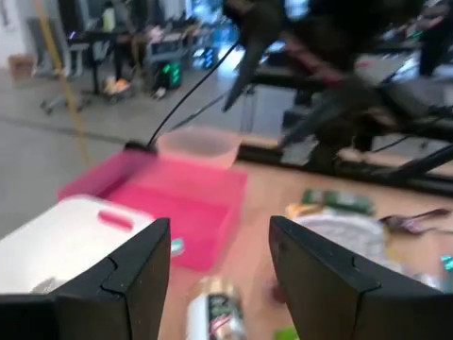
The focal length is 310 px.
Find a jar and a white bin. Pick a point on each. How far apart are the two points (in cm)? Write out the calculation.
Jar: pixel (209, 316), depth: about 27.6 cm
White bin: pixel (46, 247), depth: about 37.3 cm
Difference across the image: about 19.7 cm
Depth difference = 37.3 - 27.6 = 9.7 cm
Total distance = sqrt(difference across the image^2 + depth difference^2) = sqrt(19.7^2 + 9.7^2) = 22.0 cm
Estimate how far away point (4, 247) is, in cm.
32.2
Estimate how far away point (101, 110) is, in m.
3.93
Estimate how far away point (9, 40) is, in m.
5.26
